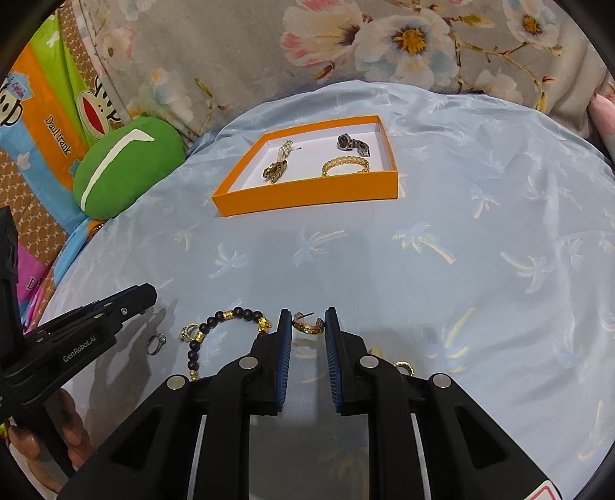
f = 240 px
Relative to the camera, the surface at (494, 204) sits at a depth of 183 mm.
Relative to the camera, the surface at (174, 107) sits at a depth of 466 mm.
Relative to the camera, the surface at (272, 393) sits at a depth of 65 mm.
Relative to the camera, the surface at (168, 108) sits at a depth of 469 mm.
